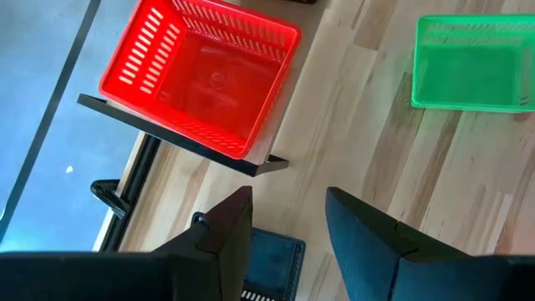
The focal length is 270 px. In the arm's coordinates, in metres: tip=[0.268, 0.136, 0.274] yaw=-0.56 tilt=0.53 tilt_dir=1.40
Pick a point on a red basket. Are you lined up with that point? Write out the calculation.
Red basket: pixel (196, 73)
Going straight down, the gripper lands at: (321, 194)
Error right in the image ≈ -0.120 m
Error up in the image ≈ 0.125 m
Image right, in the arm's axes = (cos(yaw), sin(yaw)) = (cos(-0.56), sin(-0.56)) = (0.847, -0.531)
Image up, in the arm's axes = (-sin(yaw), cos(yaw)) = (0.531, 0.847)
Move = error right × image right + error up × image up = -0.120 × (0.847, -0.531) + 0.125 × (0.531, 0.847) = (-0.035, 0.170) m
New position = tip + move = (0.268, 0.136) + (-0.035, 0.170) = (0.233, 0.306) m
Distance to move = √((-0.035)² + 0.170²) = 0.174 m
Lined up (within 0.02 m)? 0.174 ≥ 0.02, so no
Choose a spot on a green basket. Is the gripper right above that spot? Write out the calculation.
Green basket: pixel (474, 47)
Going straight down, the gripper lands at: (321, 194)
Error right in the image ≈ 0.213 m
Error up in the image ≈ 0.199 m
Image right, in the arm's axes = (cos(yaw), sin(yaw)) = (cos(-0.56), sin(-0.56)) = (0.847, -0.531)
Image up, in the arm's axes = (-sin(yaw), cos(yaw)) = (0.531, 0.847)
Move = error right × image right + error up × image up = 0.213 × (0.847, -0.531) + 0.199 × (0.531, 0.847) = (0.286, 0.055) m
New position = tip + move = (0.268, 0.136) + (0.286, 0.055) = (0.554, 0.191) m
Distance to move = √(0.286² + 0.055²) = 0.291 m
Lined up (within 0.02 m)? 0.291 ≥ 0.02, so no
